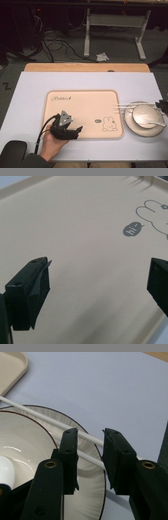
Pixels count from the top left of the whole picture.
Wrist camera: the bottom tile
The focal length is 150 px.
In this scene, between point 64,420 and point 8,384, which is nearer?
point 64,420

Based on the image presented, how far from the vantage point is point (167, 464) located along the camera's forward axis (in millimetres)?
928

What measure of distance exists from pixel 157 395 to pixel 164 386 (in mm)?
31

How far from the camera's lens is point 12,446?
164mm

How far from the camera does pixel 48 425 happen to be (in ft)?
0.65

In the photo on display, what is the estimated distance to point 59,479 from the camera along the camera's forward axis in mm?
62

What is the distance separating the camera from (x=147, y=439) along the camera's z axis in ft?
0.75

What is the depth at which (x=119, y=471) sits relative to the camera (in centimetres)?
7.8

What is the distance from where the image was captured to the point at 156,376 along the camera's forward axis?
29.1 cm

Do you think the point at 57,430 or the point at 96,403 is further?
the point at 96,403

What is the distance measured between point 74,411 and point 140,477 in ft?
0.59

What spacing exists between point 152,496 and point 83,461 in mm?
131

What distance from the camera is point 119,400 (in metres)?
0.26

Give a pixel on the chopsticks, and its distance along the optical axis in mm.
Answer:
(27, 409), 191 mm

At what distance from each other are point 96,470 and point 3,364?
0.782 feet

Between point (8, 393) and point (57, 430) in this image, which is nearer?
point (57, 430)

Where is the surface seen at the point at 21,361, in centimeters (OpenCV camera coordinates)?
(-11.0, -13.1, 26.0)

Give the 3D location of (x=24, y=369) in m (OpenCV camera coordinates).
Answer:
(-0.098, -0.109, 0.245)
